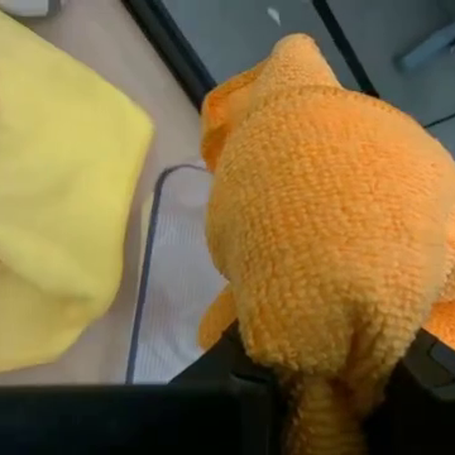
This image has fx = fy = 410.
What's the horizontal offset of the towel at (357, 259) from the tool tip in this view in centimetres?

From here, 0.2cm to the right.

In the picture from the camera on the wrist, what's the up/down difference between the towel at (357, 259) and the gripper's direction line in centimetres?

Go 2.6cm up.

